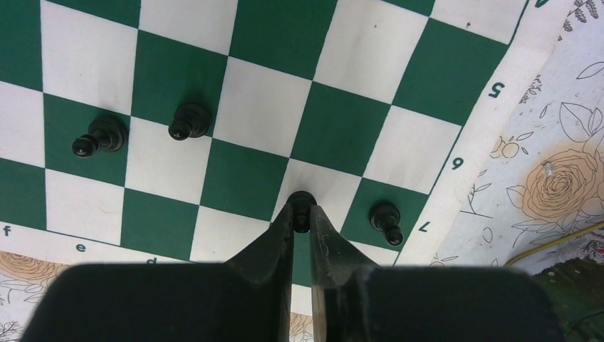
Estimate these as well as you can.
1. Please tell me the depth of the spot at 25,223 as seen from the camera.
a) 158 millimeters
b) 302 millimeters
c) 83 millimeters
a) 158 millimeters
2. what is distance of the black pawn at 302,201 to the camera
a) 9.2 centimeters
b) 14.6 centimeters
b) 14.6 centimeters
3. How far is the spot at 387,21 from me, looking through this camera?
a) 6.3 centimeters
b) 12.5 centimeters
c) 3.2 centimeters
b) 12.5 centimeters
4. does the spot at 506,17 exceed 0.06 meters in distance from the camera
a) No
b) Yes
b) Yes
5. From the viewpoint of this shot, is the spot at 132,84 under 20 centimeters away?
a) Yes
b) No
a) Yes
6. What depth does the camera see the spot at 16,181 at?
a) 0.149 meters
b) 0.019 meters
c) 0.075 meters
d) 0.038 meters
a) 0.149 meters
